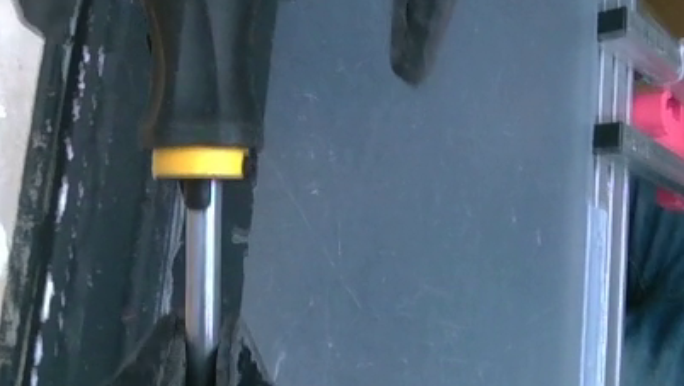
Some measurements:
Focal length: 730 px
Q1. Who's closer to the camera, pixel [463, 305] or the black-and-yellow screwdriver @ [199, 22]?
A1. The black-and-yellow screwdriver @ [199, 22].

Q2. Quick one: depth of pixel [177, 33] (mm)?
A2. 115 mm.

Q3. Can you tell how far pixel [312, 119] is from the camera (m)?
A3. 0.440 m.

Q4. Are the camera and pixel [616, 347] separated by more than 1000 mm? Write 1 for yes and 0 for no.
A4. 0

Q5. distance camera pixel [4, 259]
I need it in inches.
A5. 11.7 in.

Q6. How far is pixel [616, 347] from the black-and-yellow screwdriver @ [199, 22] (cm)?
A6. 68.5 cm.

